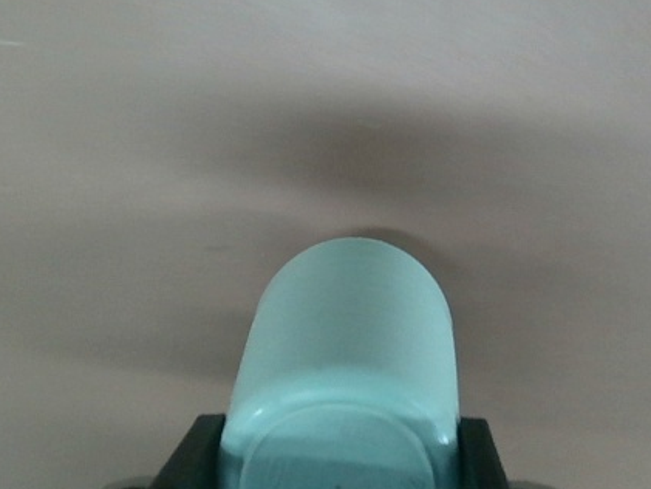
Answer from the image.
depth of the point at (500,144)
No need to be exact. The distance between the lens and the point at (500,144) is 23 cm.
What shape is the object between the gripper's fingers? A rounded, tapered cylinder
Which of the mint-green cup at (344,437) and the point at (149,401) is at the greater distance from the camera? Comparing the point at (149,401) and the mint-green cup at (344,437), the more distant object is the point at (149,401).
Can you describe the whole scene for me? A mint-green cup sits between two black gripper fingers, with its closed base towards the camera. Behind it is a plain greyish-beige surface with soft, dark shadows. Nothing else stands out in view.
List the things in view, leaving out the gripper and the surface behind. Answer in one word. Cup
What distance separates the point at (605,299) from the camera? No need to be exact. The distance between the lens and the point at (605,299) is 25 cm.
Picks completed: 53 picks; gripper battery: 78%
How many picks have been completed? 53 picks
